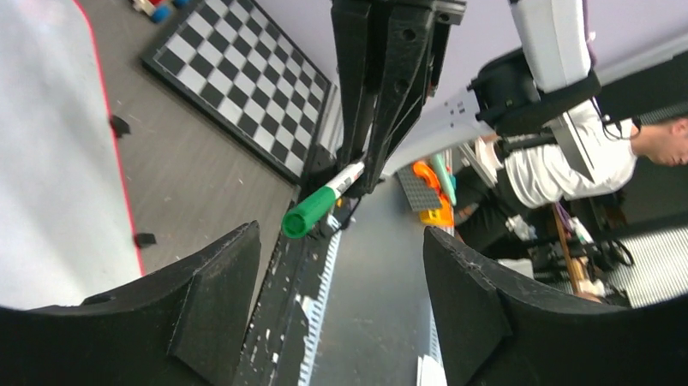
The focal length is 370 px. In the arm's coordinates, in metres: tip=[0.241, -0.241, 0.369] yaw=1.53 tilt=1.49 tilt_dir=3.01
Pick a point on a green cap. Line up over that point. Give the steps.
Green cap: at (309, 210)
Spot straight below the gripper: (69, 338)
Error right in the image ~ 0.004 m
Error up in the image ~ 0.018 m
Image right, in the arm's axes = (cos(yaw), sin(yaw)) = (cos(1.53), sin(1.53)) = (0.041, 0.999)
Image up, in the arm's axes = (-sin(yaw), cos(yaw)) = (-0.999, 0.041)
Move = error right * image right + error up * image up = 0.004 * (0.041, 0.999) + 0.018 * (-0.999, 0.041) = (-0.018, 0.005) m
New position = tip + move = (0.241, -0.241) + (-0.018, 0.005) = (0.223, -0.236) m
Length of the move = sqrt((-0.018)**2 + 0.005**2) = 0.019 m
Lined up to begin with (within 0.02 m)? 0.019 < 0.02, so yes
